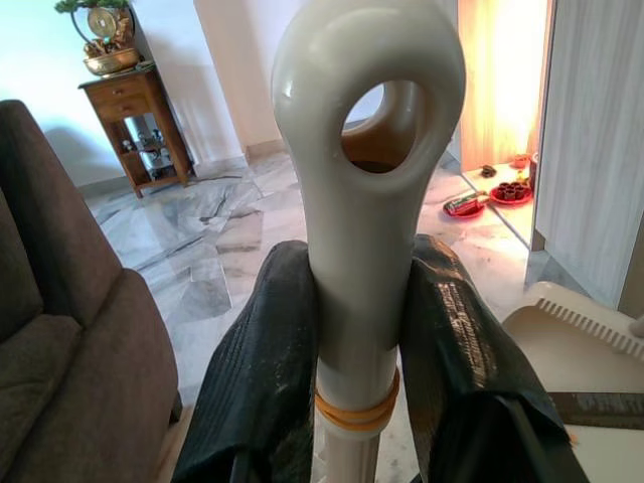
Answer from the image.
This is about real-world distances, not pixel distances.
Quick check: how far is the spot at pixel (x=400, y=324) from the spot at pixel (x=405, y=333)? Approximately 0.4 centimeters.
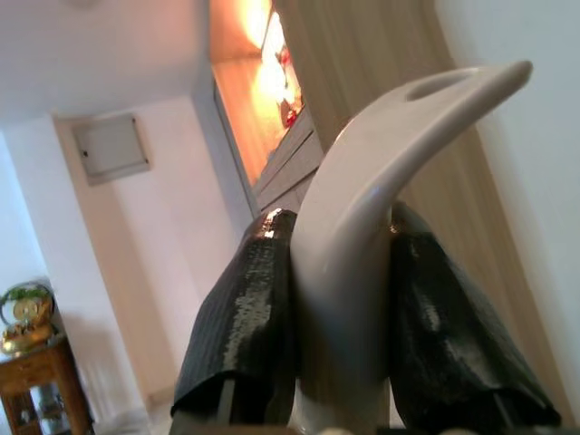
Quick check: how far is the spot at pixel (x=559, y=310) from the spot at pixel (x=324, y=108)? Approximately 78.7 centimeters.
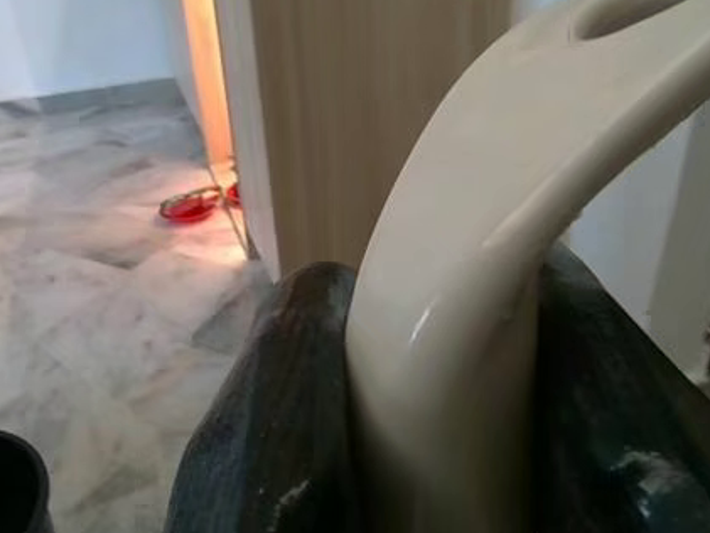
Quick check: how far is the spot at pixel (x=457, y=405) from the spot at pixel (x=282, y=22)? Approximately 105.5 centimeters.
